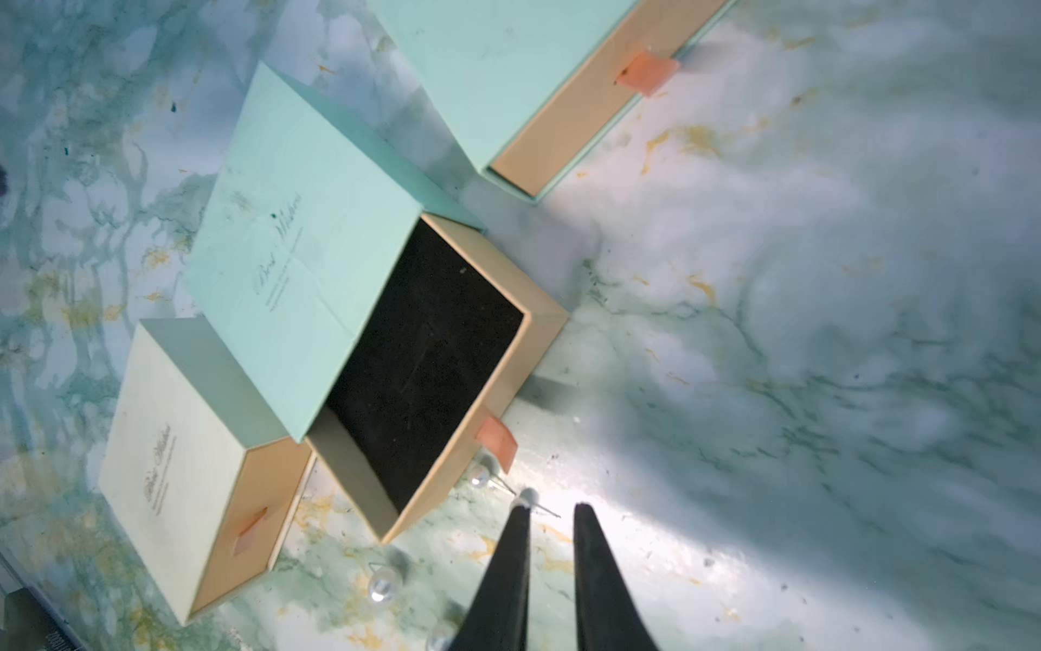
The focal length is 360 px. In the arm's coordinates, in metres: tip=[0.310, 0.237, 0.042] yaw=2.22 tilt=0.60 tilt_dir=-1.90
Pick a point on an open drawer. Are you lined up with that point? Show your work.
Open drawer: at (428, 360)
Where the gripper would land if lowered vertically: (574, 480)
Offset right in the image ~ -0.044 m
Offset up in the image ~ 0.038 m
Image right, in the arm's axes = (cos(yaw), sin(yaw)) = (cos(2.22), sin(2.22)) = (-0.605, 0.797)
Image up, in the arm's axes = (-sin(yaw), cos(yaw)) = (-0.797, -0.605)
Move = offset right * image right + offset up * image up = -0.044 * (-0.605, 0.797) + 0.038 * (-0.797, -0.605) = (-0.004, -0.058) m
Target = tip + move = (0.310, 0.237) + (-0.004, -0.058) = (0.306, 0.179) m
Distance to move = sqrt((-0.004)**2 + (-0.058)**2) = 0.058 m
Lined up (within 0.02 m)? 0.058 >= 0.02, so no
